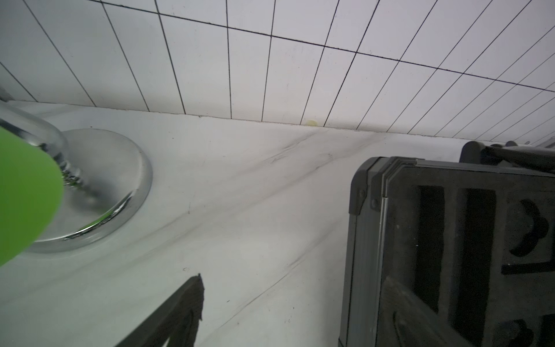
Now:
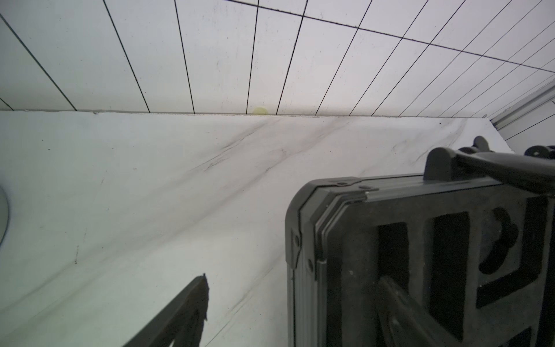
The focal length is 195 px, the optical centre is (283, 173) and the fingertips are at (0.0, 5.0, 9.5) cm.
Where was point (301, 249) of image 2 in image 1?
[366, 197]
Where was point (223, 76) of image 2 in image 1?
[289, 94]
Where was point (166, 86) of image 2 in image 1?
[248, 100]
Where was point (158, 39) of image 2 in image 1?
[252, 67]
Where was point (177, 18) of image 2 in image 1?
[269, 53]
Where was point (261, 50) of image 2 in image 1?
[320, 76]
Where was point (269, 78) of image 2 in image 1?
[323, 97]
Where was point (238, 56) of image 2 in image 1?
[303, 80]
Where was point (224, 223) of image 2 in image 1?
[284, 203]
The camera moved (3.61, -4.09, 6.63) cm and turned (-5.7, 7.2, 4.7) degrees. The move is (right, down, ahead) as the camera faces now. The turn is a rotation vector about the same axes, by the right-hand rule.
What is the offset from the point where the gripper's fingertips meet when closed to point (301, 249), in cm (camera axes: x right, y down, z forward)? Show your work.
Same point in image 1: (366, 197)
Lens distortion: small
With the camera's turn undone = (366, 197) rotated by (5.7, -7.2, -4.7) degrees = (339, 171)
Parallax in y = 171 - 249 = -78 px
Pixels from centre = 171 - 173 = -2 px
Depth = (focal length * move down - pixels from centre * move ahead) / parallax = (195 * (-4.09) - (-2) * 6.63) / (-78) = (-797.55 - (-13.26)) / (-78) = -784.29 / (-78) = 10.1 cm
Right of the camera ~ 0.9 cm
Down from the camera ~ 3.7 cm
Offset = (right, down, depth) - fingertips = (0.9, 3.7, 10.1) - (0.0, 5.0, 9.5) = (0.9, -1.3, 0.6) cm
Between the fingers? maybe
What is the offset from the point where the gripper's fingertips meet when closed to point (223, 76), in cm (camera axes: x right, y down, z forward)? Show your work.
Same point in image 1: (289, 94)
Lens distortion: small
With the camera's turn undone = (289, 94) rotated by (5.7, -7.2, -4.7) degrees = (256, 71)
Parallax in x = 256 - 223 = 33 px
Pixels from centre = 256 - 283 = -27 px
Depth = (focal length * move right - pixels from centre * move ahead) / parallax = (195 * 3.61 - (-27) * 6.63) / 33 = (703.95 - (-179.01)) / 33 = 882.96 / 33 = 26.8 cm
Right of the camera ~ -8.4 cm
Down from the camera ~ -12.7 cm
Offset = (right, down, depth) - fingertips = (-8.4, -12.7, 26.8) - (0.0, 5.0, 9.5) = (-8.4, -17.7, 17.3) cm
Between the fingers? no
